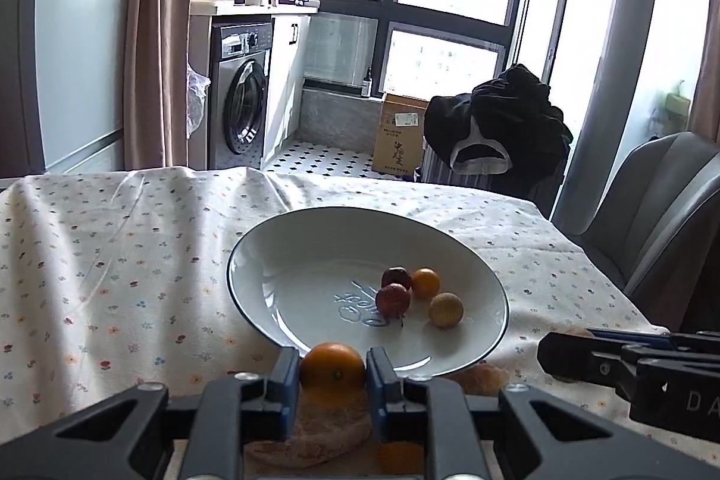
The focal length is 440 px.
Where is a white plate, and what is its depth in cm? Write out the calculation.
Position in the image: (293, 299)
Opposite edges: (228, 260), (510, 316)
Size in the image = sqrt((510 - 228)^2 + (316 - 260)^2) = 288 px
Real size: about 20.6 cm
Depth = focal length * real size / size in the image = 440 * 20.6 / 288 = 31.5 cm
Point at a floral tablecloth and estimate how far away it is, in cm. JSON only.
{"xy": [73, 284], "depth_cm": 31.1}
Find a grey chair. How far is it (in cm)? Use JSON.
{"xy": [656, 213], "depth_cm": 94.5}
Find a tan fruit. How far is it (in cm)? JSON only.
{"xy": [446, 309], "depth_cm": 32.1}
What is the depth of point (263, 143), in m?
2.228
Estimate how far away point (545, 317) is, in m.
0.362
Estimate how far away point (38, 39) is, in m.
0.695
